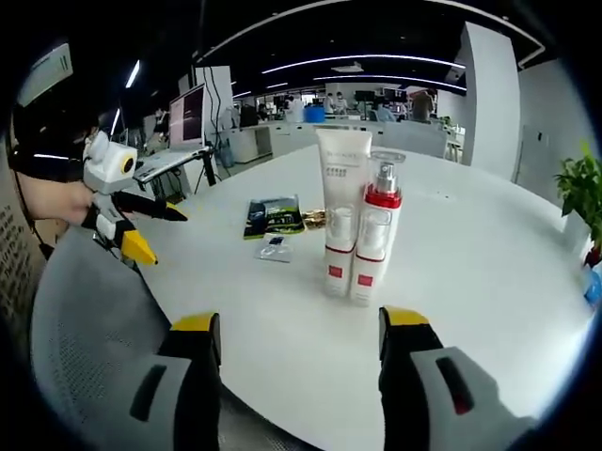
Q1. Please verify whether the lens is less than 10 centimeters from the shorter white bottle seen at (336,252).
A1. Nope.

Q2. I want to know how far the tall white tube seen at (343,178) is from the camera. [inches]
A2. That's 8.1 inches.

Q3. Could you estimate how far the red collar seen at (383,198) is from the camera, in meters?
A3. The depth is 0.178 meters.

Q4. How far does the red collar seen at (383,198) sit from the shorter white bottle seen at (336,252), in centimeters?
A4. Around 7.0 centimeters.

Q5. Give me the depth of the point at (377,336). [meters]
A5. It's about 0.180 meters away.

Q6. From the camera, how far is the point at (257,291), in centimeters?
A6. About 25.2 centimeters from the camera.

